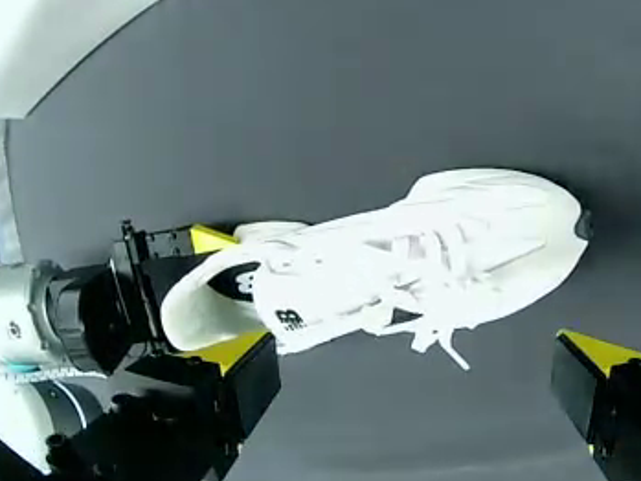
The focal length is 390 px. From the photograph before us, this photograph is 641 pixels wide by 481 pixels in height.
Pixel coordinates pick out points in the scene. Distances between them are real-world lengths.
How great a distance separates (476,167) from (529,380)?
0.186 metres

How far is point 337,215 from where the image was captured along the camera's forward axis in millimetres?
305

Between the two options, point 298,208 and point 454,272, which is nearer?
point 454,272

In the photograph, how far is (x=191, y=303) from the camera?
266 mm

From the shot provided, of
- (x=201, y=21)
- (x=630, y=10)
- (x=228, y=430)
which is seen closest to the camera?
(x=228, y=430)

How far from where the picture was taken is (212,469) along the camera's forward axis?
7.8 centimetres

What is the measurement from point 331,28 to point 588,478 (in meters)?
0.497

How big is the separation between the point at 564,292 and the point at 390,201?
0.507 feet

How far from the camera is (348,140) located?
28.9cm

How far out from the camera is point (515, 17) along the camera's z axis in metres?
0.221

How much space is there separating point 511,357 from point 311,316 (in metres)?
0.174

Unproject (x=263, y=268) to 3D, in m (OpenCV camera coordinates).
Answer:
(-0.033, 0.017, 0.221)

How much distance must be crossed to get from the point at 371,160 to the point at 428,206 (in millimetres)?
86

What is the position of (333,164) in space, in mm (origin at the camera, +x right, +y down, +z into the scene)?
(9, -59, 297)

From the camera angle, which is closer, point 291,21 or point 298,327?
point 298,327

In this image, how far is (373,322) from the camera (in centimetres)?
22.2

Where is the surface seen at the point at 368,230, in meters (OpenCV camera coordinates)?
(0.026, -0.006, 0.210)

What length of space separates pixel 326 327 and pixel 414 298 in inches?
2.15

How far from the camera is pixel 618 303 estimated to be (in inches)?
9.26

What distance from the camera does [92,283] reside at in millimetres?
264

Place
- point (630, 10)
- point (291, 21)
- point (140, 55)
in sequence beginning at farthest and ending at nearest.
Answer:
1. point (140, 55)
2. point (291, 21)
3. point (630, 10)

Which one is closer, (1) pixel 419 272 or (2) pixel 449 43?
(1) pixel 419 272

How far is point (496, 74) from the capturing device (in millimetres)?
236
